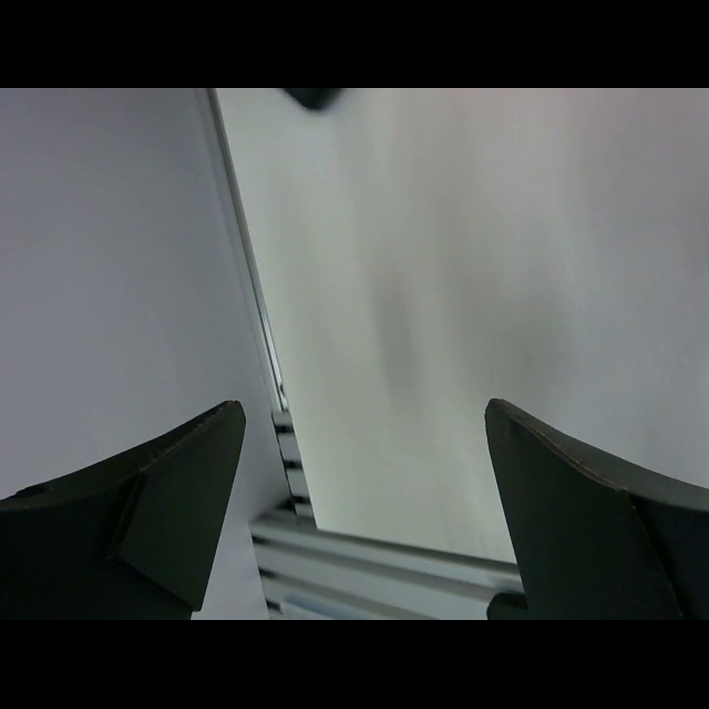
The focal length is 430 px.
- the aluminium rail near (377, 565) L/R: right
